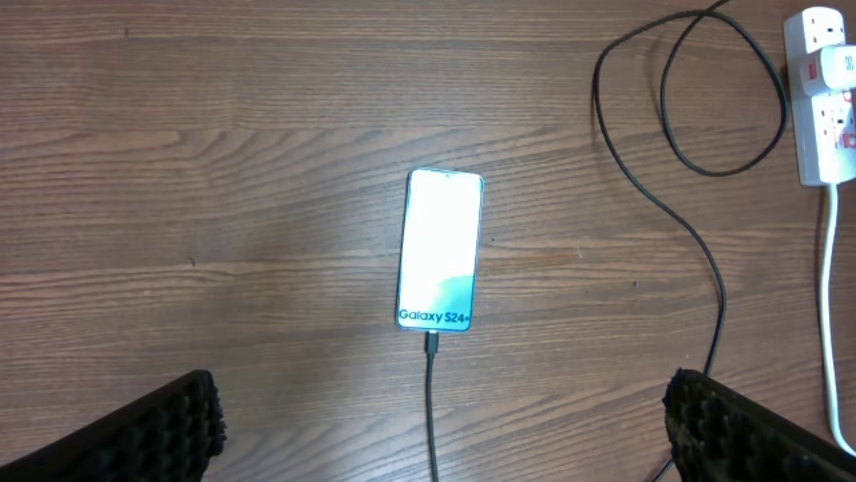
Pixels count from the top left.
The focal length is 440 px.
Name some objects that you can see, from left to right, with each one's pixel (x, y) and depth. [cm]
1. black cable: [431, 338], 43.2 cm
2. white smartphone: [442, 228], 43.4 cm
3. white power adapter: [821, 70], 47.7 cm
4. white power strip: [824, 126], 50.5 cm
5. white cable: [832, 201], 51.8 cm

